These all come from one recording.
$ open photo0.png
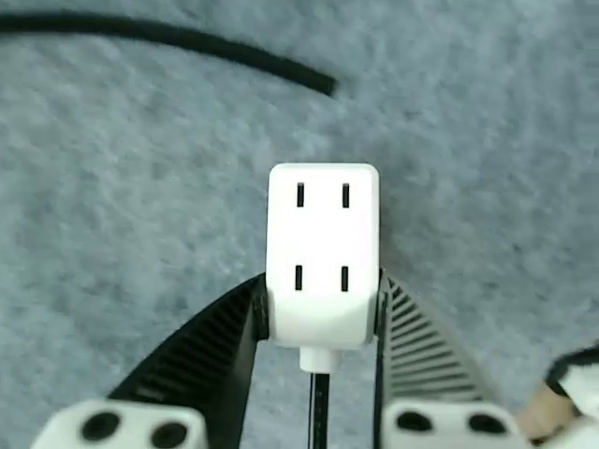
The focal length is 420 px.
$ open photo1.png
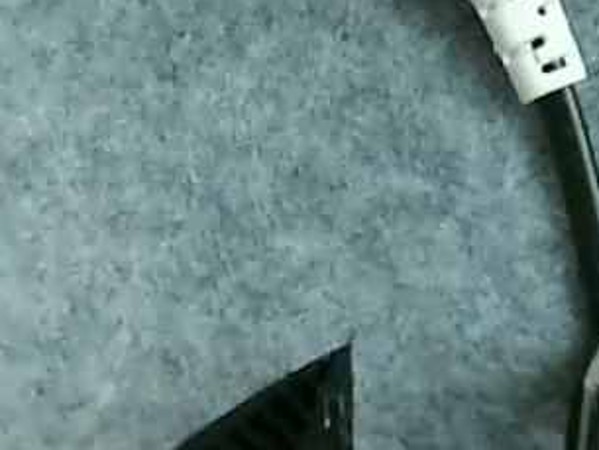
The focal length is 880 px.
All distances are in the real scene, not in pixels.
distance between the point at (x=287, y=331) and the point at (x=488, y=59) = 5.2 centimetres
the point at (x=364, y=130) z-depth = 13.7 centimetres
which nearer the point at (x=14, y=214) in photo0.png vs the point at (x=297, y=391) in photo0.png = the point at (x=14, y=214) in photo0.png
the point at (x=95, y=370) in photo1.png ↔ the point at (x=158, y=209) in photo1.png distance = 2.7 centimetres
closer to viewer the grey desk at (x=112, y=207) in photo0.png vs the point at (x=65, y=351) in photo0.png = the grey desk at (x=112, y=207) in photo0.png
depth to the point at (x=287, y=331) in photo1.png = 13.8 centimetres
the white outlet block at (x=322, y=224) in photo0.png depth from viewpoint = 11.8 centimetres
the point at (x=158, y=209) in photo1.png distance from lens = 14.4 centimetres
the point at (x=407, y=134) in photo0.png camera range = 12.4 centimetres
